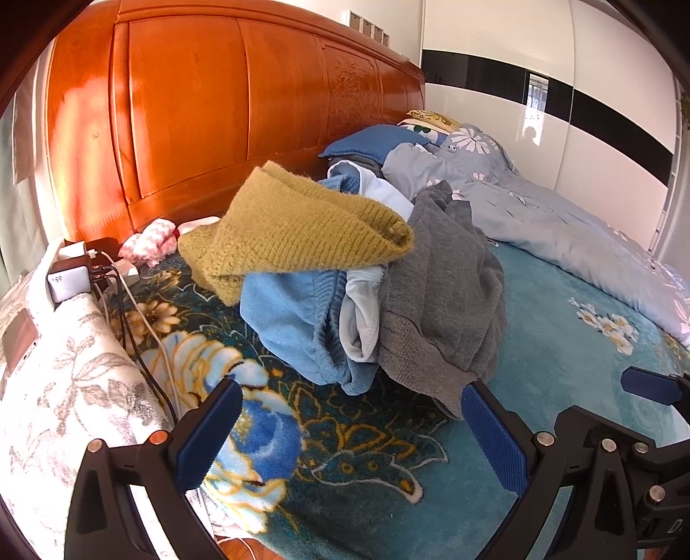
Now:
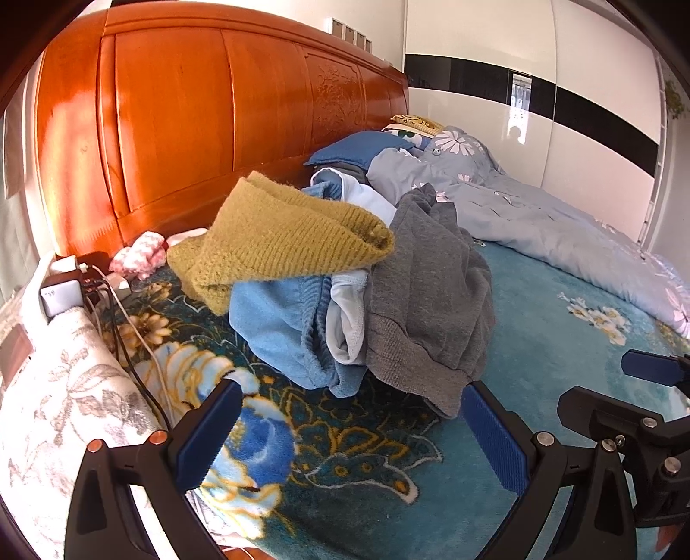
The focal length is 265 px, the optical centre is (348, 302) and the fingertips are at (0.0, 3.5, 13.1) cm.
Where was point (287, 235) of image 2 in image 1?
[304, 228]
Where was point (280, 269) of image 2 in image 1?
[295, 262]
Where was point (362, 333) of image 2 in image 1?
[376, 330]
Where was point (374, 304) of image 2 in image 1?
[390, 302]
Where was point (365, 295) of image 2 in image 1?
[380, 292]
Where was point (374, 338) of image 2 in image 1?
[389, 337]
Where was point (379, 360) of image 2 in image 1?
[393, 359]
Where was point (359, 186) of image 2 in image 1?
[377, 180]
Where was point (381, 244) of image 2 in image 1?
[400, 241]
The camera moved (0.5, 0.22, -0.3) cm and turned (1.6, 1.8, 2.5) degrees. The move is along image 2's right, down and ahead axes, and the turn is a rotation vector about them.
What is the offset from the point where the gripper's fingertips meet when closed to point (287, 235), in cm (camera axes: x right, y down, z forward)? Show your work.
In image 1: (304, 228)
Lens distortion: small
Corrected for the turn = (304, 228) rotated by (-1.6, -1.8, -2.5) degrees = (293, 238)
Shift in x = 293 - 287 = 6 px, too small to triangulate
Depth by eye ~ 18.2 cm
Right of the camera ~ -4.4 cm
Down from the camera ~ -4.8 cm
From the fingertips = (right, down, depth) - fingertips = (-4.4, -4.8, 18.2) - (0.0, 3.5, 13.1) = (-4.4, -8.3, 5.1) cm
Would closing now pinch that exact spot? no
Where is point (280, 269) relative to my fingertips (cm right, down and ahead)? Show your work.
In image 1: (295, 262)
Lens distortion: small
Corrected for the turn = (295, 262) rotated by (-1.6, -1.8, -2.5) degrees = (285, 272)
Shift in x = 285 - 280 = 5 px, too small to triangulate
Depth by eye ~ 19.0 cm
Right of the camera = (x - centre x) * depth / focal length = (280 - 348) * 19.0 / 265 = -4.9 cm
Down from the camera = (y - centre y) * depth / focal length = (269 - 302) * 19.0 / 265 = -2.4 cm
From the fingertips = (right, down, depth) - fingertips = (-4.9, -2.4, 19.0) - (0.0, 3.5, 13.1) = (-4.9, -5.9, 5.9) cm
Would closing now pinch that exact spot? no
